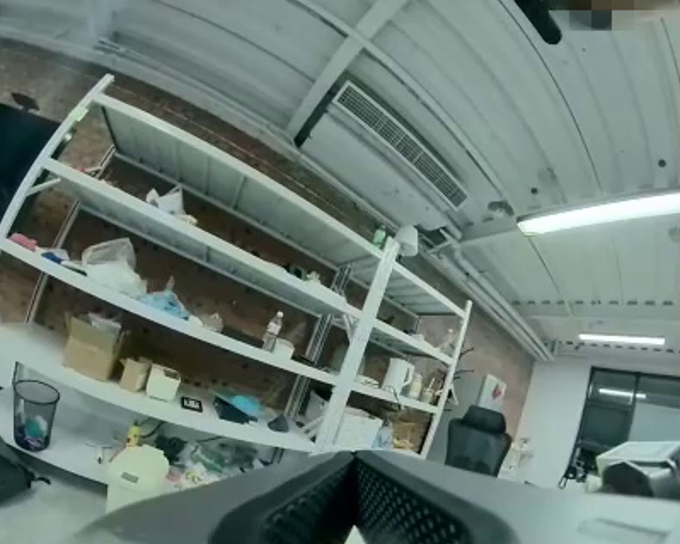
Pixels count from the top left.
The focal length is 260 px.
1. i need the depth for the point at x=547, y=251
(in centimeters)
237.2 cm.
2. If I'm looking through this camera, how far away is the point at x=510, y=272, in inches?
Maybe 117.1 in.
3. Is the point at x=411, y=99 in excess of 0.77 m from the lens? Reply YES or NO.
YES.
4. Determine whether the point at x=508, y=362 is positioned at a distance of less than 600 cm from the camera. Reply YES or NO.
YES.
